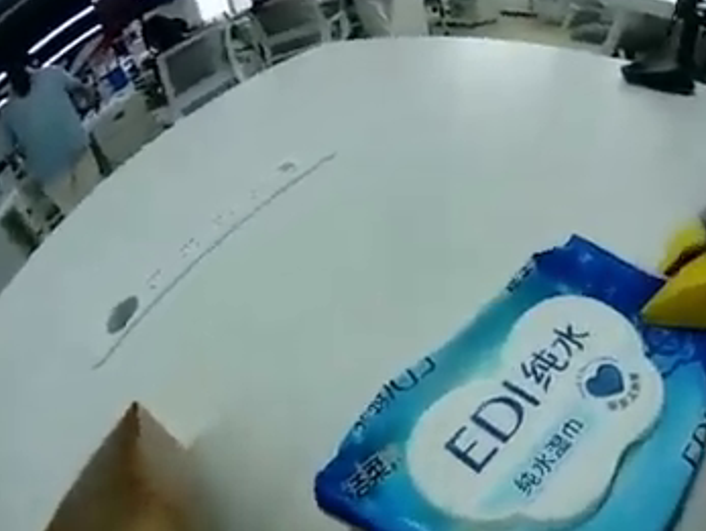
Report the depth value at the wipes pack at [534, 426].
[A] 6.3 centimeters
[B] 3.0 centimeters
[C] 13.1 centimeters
C
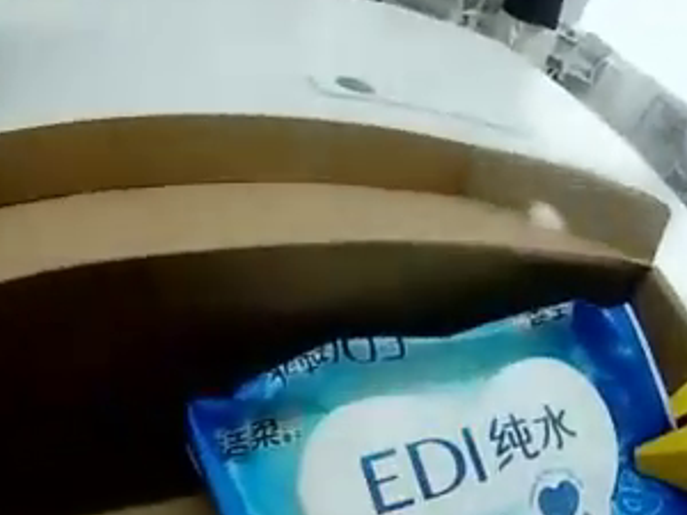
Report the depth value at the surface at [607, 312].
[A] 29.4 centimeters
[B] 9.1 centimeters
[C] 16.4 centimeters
C
